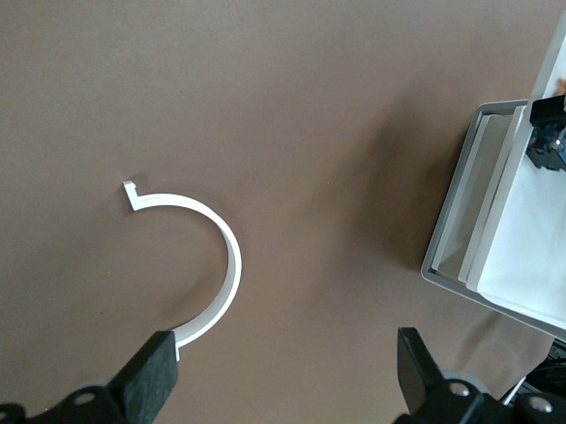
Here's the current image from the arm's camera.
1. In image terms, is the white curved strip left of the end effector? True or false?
true
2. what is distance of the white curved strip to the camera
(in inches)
15.8
